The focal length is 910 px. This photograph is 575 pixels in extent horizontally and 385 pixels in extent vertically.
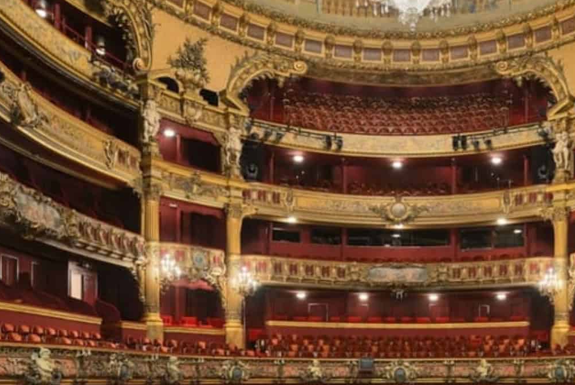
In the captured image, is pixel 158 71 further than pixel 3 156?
Yes

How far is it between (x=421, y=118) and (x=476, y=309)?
6.61m

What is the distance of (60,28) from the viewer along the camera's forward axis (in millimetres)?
23204

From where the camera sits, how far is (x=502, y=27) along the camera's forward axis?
27591 mm

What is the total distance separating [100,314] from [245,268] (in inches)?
174

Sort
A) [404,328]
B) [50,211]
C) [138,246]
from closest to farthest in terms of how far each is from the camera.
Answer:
[50,211], [138,246], [404,328]

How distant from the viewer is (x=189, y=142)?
2747 centimetres

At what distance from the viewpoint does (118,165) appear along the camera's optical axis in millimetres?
23405

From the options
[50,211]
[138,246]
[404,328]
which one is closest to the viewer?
[50,211]

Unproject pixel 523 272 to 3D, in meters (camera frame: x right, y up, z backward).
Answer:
(6.96, -2.37, -26.45)

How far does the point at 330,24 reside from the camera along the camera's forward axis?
94.4 feet

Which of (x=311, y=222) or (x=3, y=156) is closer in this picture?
(x=3, y=156)

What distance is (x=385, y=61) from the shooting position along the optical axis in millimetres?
29198

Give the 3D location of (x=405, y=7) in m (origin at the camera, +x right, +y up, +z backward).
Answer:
(2.22, 3.49, -16.86)

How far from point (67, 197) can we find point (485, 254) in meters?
12.8

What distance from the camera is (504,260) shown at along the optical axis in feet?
88.2

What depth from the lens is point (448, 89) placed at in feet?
98.8

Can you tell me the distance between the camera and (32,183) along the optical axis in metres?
21.7

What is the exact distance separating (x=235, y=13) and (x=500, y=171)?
994 cm

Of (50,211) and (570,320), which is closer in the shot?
(50,211)

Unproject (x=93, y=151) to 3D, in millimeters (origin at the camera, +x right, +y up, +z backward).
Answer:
(-4586, 993, -22263)

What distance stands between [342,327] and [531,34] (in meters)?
10.8

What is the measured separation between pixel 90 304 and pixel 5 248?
11.6ft
